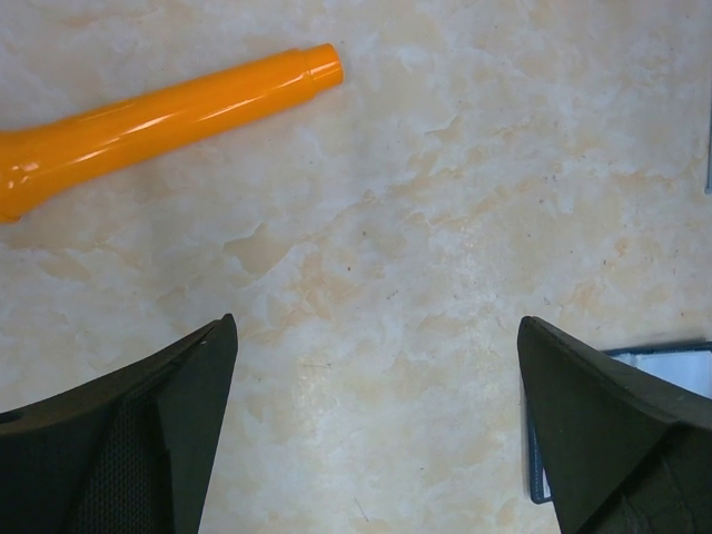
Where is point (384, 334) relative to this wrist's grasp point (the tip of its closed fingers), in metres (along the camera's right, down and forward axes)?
(0.013, 0.026, 0.173)

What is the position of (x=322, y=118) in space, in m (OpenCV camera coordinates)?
(-0.022, -0.096, 0.311)

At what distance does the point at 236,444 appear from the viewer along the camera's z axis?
1.017 feet

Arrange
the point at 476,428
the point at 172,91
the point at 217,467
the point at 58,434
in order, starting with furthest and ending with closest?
the point at 476,428, the point at 217,467, the point at 172,91, the point at 58,434

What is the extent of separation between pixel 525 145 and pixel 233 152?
198 mm

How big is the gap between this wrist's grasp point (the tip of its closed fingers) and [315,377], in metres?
0.178

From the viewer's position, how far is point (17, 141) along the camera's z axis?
0.822ft

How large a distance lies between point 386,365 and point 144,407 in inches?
9.54

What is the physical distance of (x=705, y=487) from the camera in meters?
0.061

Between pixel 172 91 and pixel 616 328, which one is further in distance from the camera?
pixel 616 328

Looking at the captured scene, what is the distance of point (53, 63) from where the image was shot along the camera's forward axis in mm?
287

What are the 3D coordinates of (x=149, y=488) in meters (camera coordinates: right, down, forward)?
(-0.040, 0.043, 0.094)

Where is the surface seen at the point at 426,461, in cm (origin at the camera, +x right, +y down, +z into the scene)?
(4.9, 13.4, 33.0)

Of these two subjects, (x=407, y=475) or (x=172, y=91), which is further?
(x=407, y=475)

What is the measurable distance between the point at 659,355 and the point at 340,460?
0.799ft

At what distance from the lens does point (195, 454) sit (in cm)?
11.6

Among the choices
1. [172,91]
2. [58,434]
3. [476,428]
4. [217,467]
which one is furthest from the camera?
[476,428]

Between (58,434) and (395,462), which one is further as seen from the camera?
(395,462)

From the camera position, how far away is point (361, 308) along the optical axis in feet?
1.046

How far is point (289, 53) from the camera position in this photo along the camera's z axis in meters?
0.282

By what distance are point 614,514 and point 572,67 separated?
33.0 centimetres

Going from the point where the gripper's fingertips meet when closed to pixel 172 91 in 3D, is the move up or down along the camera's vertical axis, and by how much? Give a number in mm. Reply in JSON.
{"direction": "up", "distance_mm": 117}

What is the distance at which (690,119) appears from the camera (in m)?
0.351

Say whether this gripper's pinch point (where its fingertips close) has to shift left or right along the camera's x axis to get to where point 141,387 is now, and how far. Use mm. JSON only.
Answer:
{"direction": "left", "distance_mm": 47}

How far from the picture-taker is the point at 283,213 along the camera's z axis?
0.309 m

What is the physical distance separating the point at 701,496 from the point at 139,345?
298 millimetres

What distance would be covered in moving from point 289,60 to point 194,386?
0.221 m
